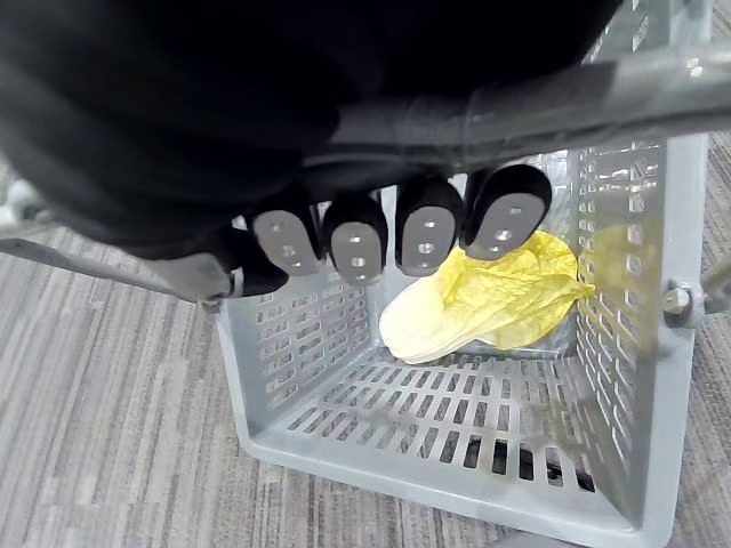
[request] For the point at column 667, row 199 and the point at column 323, row 400, which is farther from the camera?
(A) the point at column 323, row 400
(B) the point at column 667, row 199
[reply] A
[request] which one closer to camera, the yellow napa cabbage at column 486, row 303 or the point at column 230, row 268?
(A) the yellow napa cabbage at column 486, row 303
(B) the point at column 230, row 268
[reply] B
[request] How much more distant than the point at column 428, row 150 is the point at column 467, row 502?
(A) 3 cm
(B) 13 cm
(C) 27 cm
(D) 6 cm
[reply] B
[request] which of the point at column 723, row 147 and the point at column 241, row 228 does the camera see from farther away
(A) the point at column 723, row 147
(B) the point at column 241, row 228
[reply] A
[request] How long would a straight line from the point at column 230, row 268 to the yellow napa cabbage at column 486, row 303 be?
(A) 27 cm
(B) 54 cm
[reply] A
